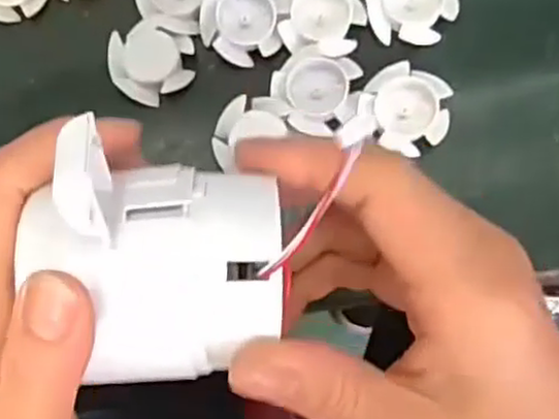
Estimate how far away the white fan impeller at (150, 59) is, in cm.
34.6
